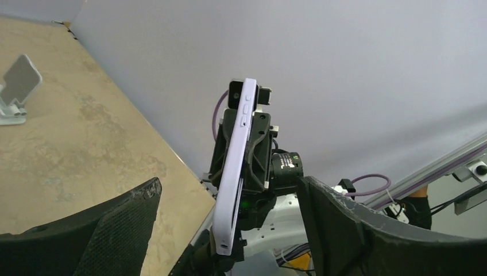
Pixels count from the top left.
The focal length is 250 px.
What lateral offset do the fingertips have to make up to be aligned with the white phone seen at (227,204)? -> 0.5 centimeters left
